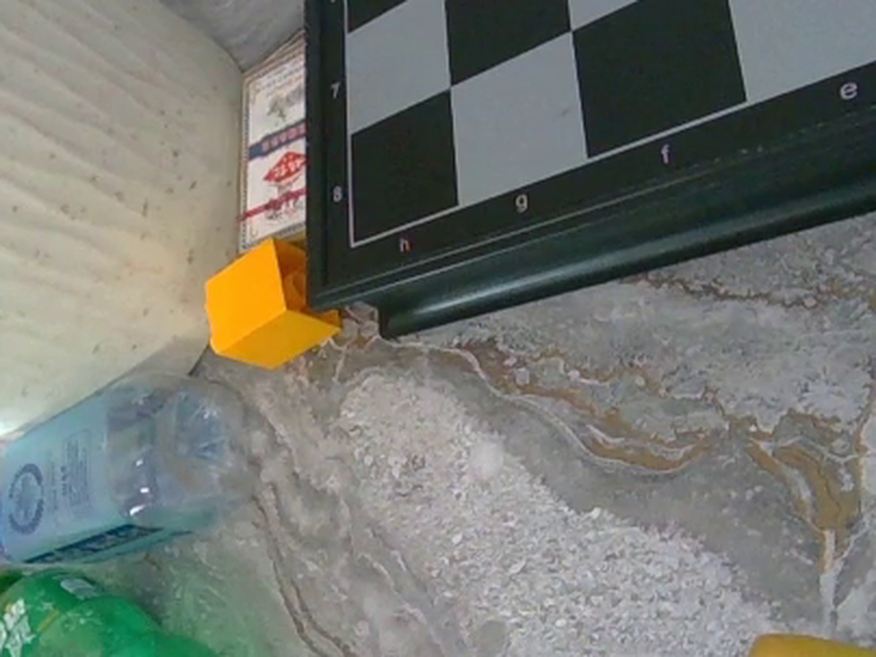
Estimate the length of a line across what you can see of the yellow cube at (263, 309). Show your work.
Physical size ≈ 4.3 cm
Edge pixels: (236, 261), (292, 359)
Size in the image = √((292 − 236)² + (359 − 261)²) = 113 px
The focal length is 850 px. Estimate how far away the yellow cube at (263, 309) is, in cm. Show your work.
Depth = focal length × physical size ÷ size in the image = 850 × 4.3 ÷ 113 = 32.3 cm
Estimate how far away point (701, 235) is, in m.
0.23
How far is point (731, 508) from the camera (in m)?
0.22
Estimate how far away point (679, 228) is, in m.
0.23
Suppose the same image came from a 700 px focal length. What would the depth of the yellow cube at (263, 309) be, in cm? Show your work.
Depth = focal length × physical size ÷ size in the image = 700 × 4.3 ÷ 113 = 26.6 cm
